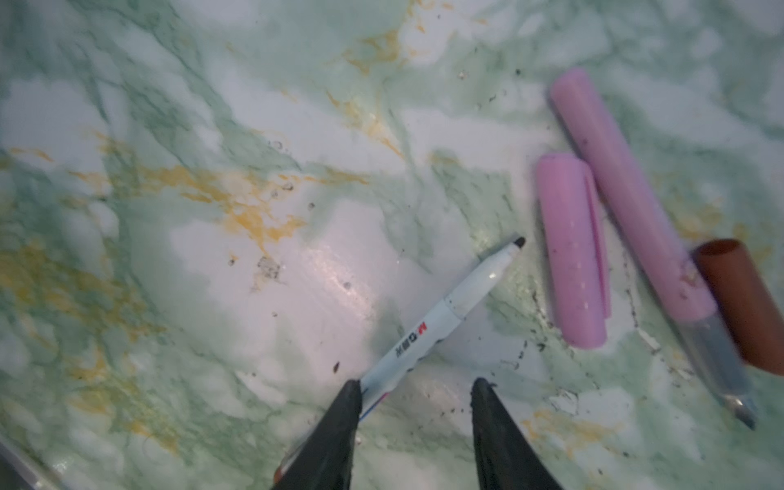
If the pink pen at (687, 300) is towed to the right on screen, is it being pulled toward the white pen at (450, 310)?

no

After a vertical flip (top swapped with bottom), which half of the image would the brown cap at (736, 281) be in, right or left?

right

From the camera's angle, does the brown cap at (736, 281) head right if it's pushed at the pink cap at (564, 177)?

no

To nest the white pen at (450, 310) onto the pink pen at (687, 300), which horizontal direction must the white pen at (450, 310) move as the camera sees it: right or left?

right

